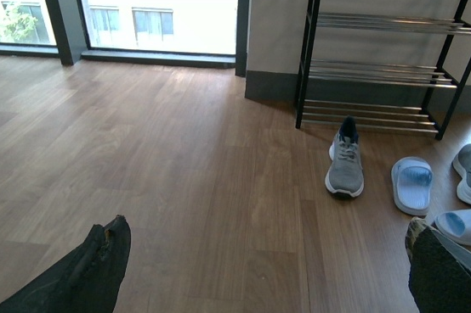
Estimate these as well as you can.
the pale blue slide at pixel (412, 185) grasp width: 9.8 centimetres
